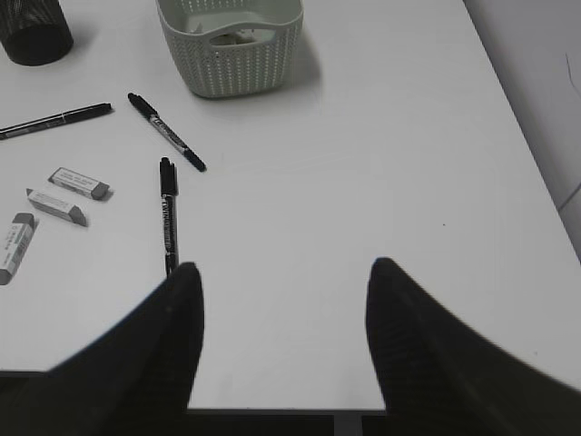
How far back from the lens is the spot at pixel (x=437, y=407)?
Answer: 2.9 in.
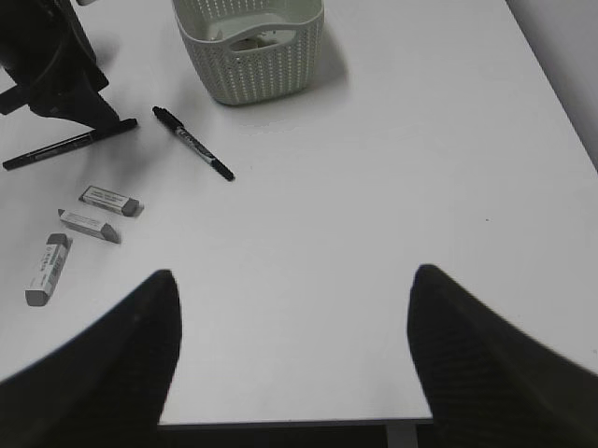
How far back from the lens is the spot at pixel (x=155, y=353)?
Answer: 4.0 in.
